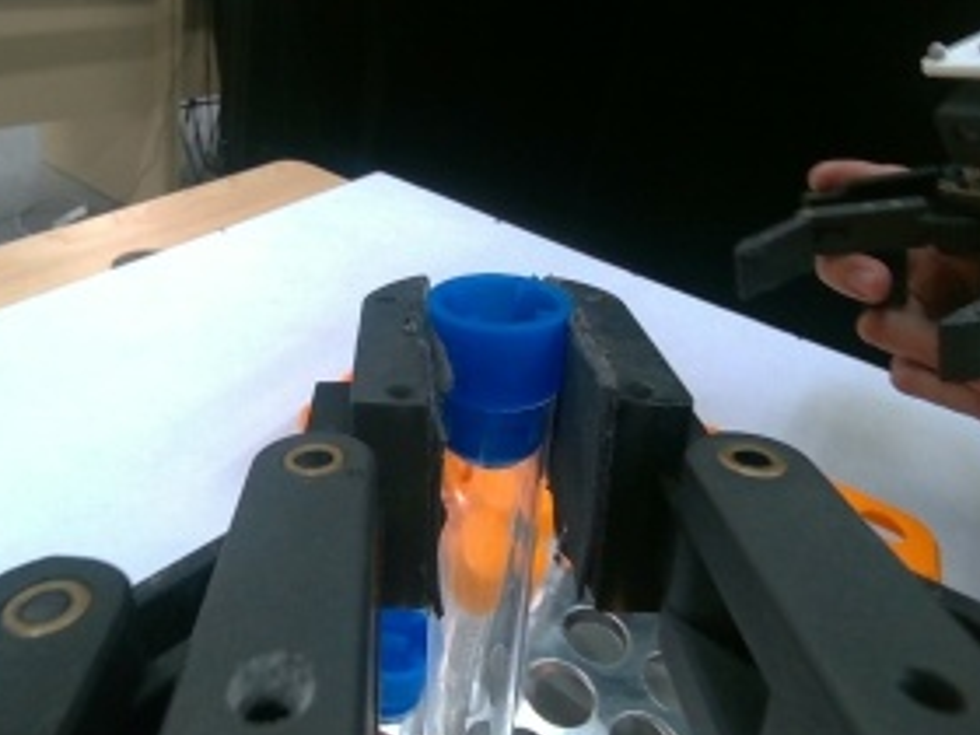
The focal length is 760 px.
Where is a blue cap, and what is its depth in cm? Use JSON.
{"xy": [498, 341], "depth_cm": 9.1}
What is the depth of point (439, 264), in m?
0.56
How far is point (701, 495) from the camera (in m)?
0.07
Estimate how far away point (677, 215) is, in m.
1.17
